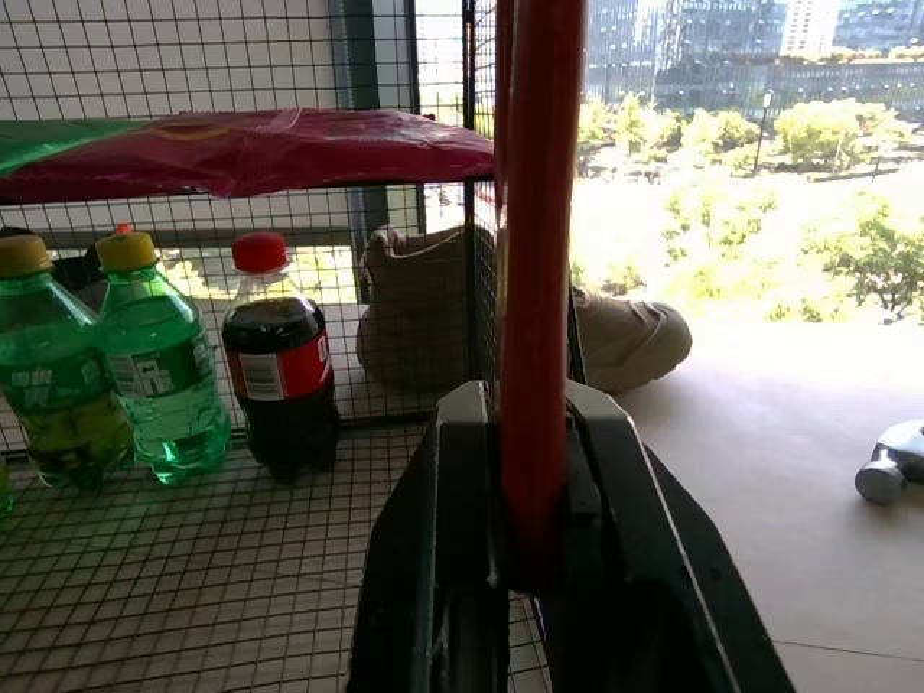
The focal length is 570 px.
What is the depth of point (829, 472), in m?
0.366
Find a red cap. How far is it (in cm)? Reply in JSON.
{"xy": [257, 253], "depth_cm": 31.4}
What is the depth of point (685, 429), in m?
0.415
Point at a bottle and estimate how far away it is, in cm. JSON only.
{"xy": [155, 347], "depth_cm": 32.4}
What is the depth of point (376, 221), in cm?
73.1
